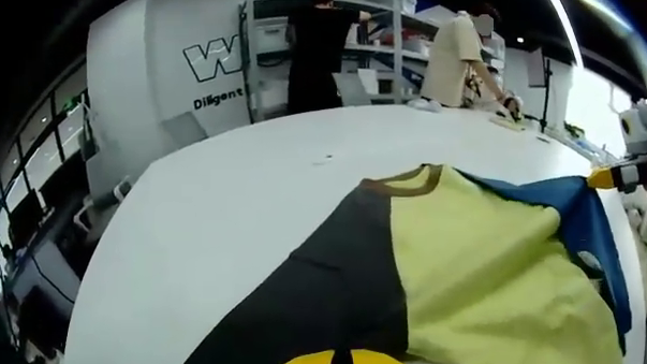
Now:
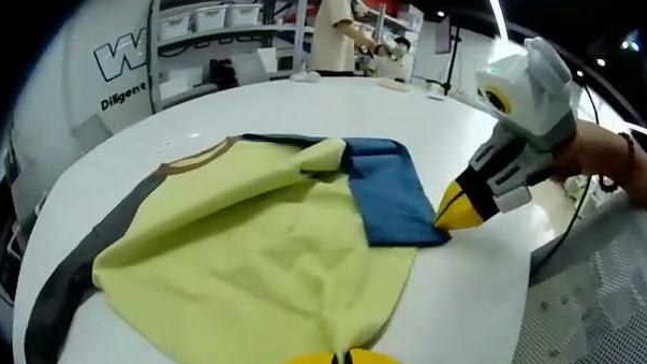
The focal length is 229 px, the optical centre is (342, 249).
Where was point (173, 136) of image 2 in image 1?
[326, 148]
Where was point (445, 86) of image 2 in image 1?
[542, 123]
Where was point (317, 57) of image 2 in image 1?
[432, 86]
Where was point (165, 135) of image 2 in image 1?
[312, 145]
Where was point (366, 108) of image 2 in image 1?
[511, 154]
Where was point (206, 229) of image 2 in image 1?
[484, 294]
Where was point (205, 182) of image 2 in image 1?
[438, 225]
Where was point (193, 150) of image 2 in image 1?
[378, 174]
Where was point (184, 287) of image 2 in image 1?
out of view
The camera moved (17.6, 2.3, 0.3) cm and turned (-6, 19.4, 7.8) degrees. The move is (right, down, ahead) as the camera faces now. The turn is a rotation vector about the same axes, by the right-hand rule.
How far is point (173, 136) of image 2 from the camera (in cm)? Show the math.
Match in image 1: (326, 148)
Lens distortion: too large to triangulate
Depth by eye: about 34.5 cm
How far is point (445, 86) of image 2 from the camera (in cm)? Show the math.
Match in image 1: (542, 123)
Lens distortion: too large to triangulate
Depth by eye: about 150.6 cm
